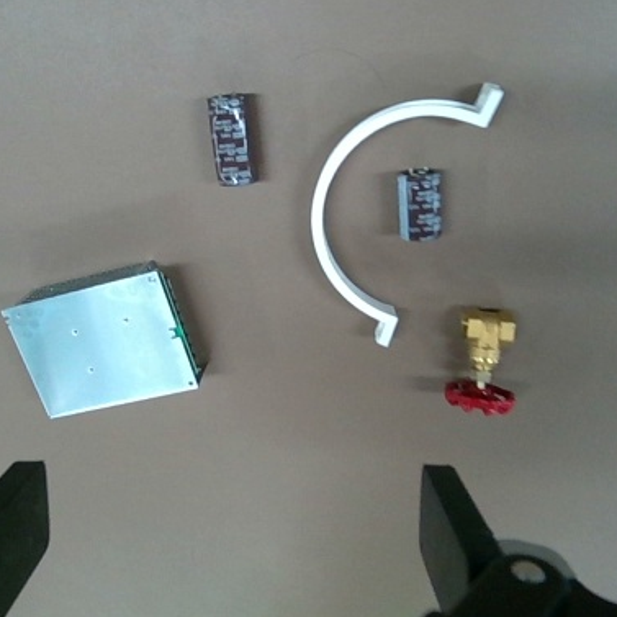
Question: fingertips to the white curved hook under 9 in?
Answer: no

